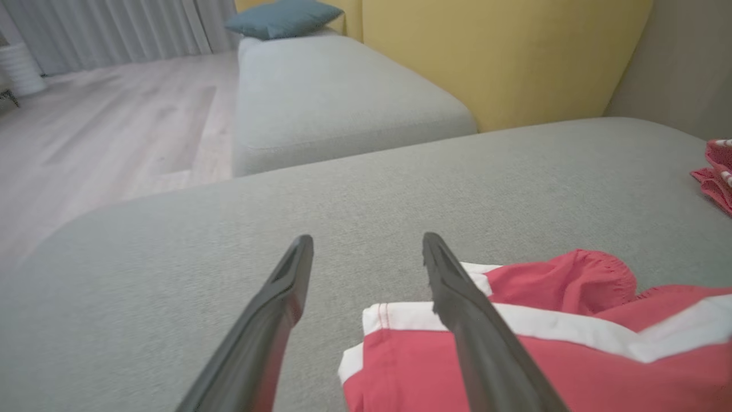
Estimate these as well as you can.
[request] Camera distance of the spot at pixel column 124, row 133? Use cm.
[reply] Depth: 143.7 cm.
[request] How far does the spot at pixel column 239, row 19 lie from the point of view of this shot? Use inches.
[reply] It's about 56.3 in away.
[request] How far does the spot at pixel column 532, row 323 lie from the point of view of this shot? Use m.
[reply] Maybe 0.161 m.
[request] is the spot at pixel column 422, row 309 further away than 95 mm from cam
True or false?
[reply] True
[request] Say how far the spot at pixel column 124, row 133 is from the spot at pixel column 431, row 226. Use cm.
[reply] 183.5 cm or so.
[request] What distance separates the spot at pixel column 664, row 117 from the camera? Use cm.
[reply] 58.7 cm.
